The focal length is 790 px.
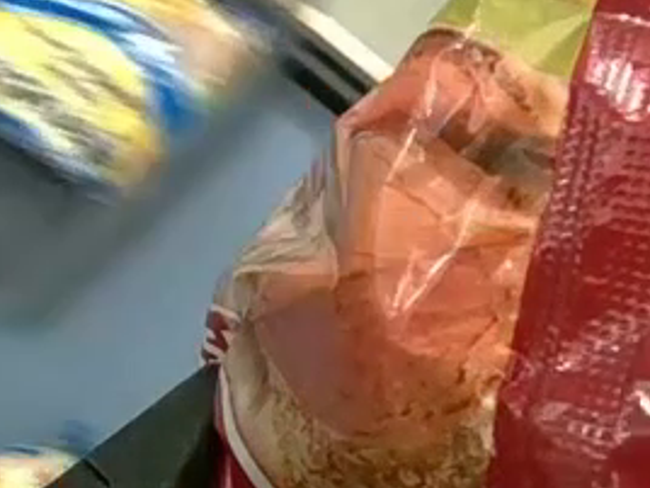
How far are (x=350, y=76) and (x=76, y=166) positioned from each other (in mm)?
136

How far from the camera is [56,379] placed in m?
0.324

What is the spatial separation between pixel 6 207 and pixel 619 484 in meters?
0.329

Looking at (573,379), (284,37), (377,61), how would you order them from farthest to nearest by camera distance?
(377,61), (284,37), (573,379)

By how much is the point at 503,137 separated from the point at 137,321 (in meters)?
0.288

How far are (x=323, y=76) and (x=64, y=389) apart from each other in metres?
0.186

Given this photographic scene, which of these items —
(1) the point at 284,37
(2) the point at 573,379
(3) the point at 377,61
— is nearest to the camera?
(2) the point at 573,379

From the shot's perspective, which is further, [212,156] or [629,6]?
[212,156]

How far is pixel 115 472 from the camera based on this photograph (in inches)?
2.84

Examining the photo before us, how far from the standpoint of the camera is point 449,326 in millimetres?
67

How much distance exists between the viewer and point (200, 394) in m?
0.093

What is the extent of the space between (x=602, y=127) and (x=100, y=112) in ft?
0.974

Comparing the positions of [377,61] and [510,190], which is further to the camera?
[377,61]

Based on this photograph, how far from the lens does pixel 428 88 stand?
0.251 ft

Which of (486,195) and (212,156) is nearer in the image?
(486,195)

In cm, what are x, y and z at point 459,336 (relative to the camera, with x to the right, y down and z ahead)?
(1.1, 0.8, 6.7)

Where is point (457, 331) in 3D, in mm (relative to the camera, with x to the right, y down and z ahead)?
(11, 7, 67)

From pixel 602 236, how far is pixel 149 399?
0.944 ft

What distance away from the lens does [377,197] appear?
0.245ft

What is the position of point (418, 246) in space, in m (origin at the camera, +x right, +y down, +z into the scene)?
(0.008, 0.000, 0.071)

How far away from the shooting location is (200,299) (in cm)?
34.6

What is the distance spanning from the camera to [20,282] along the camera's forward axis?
335mm

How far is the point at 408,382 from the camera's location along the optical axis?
0.067m
